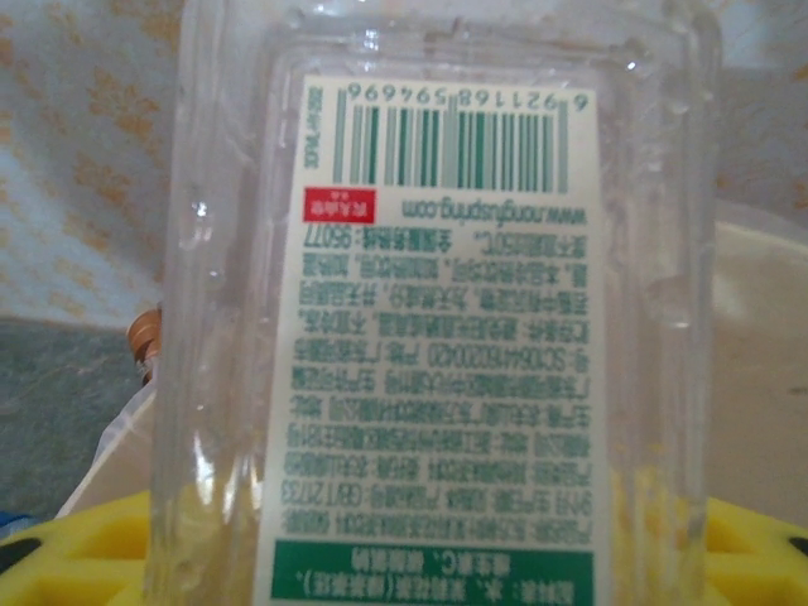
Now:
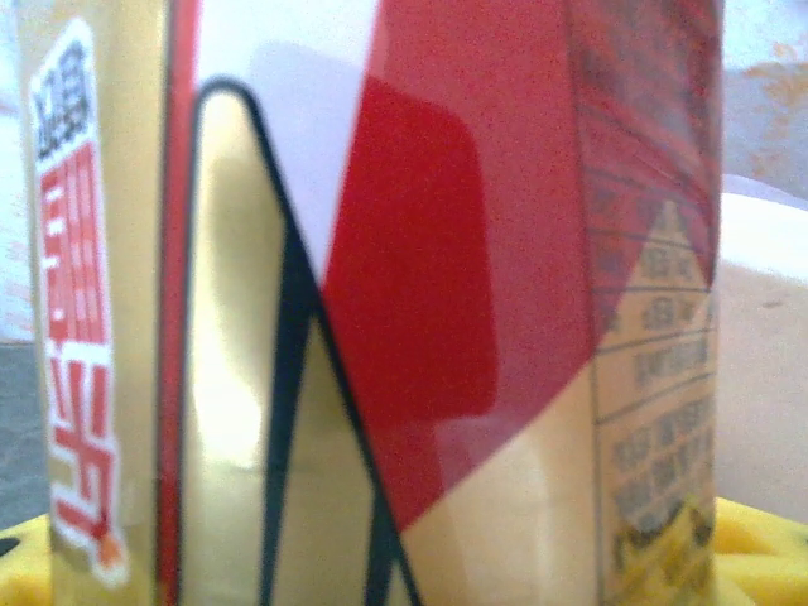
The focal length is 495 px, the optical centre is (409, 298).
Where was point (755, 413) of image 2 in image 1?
hidden
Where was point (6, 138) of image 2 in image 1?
out of view
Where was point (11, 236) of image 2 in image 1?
out of view
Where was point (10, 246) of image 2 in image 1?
out of view
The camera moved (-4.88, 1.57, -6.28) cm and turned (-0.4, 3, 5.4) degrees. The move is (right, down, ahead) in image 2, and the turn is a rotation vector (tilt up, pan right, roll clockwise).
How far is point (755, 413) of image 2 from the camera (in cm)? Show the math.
Same point in image 1: hidden, so can't triangulate
Estimated depth ≈ 23.2 cm
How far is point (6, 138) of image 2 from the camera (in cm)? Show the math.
Same point in image 1: out of view, so can't triangulate
Estimated depth ≈ 42.3 cm
